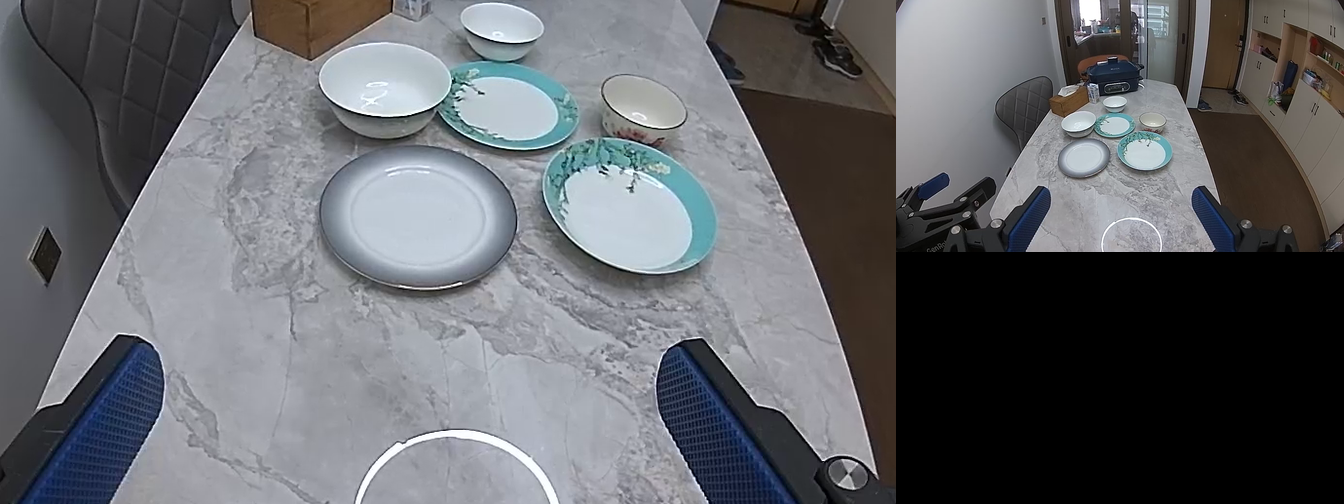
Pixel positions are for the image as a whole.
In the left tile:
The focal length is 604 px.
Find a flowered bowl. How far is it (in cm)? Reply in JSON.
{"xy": [643, 111], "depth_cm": 74.7}
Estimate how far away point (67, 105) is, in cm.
116.2
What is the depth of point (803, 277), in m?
0.584
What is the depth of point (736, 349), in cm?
52.0
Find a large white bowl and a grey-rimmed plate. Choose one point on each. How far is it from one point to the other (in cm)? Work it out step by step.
Large white bowl: pixel (387, 88), depth ≈ 75.6 cm
Grey-rimmed plate: pixel (419, 215), depth ≈ 59.7 cm
Difference across the image ≈ 15.3 cm
Depth difference = 75.6 - 59.7 = 15.9 cm
Total distance = sqrt(difference across the image^2 + depth difference^2) = sqrt(15.3^2 + 15.9^2) = 22.1 cm
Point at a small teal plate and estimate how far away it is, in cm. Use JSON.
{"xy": [508, 107], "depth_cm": 72.9}
